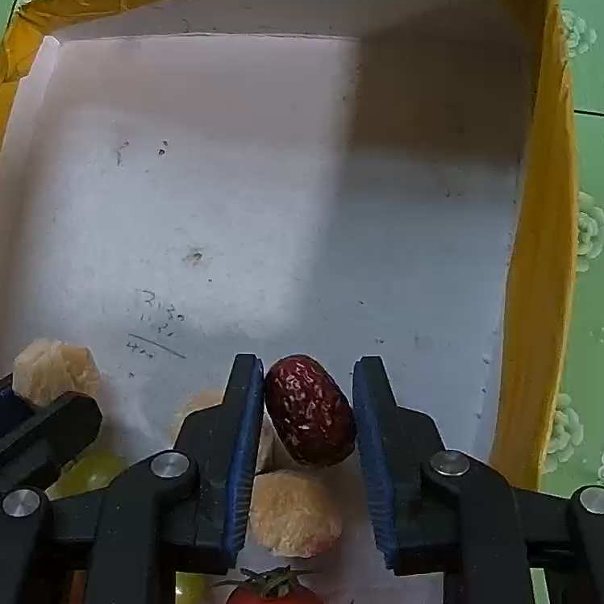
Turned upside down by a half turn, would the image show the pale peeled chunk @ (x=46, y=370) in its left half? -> no
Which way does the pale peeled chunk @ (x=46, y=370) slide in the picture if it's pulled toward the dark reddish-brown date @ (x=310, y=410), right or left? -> right
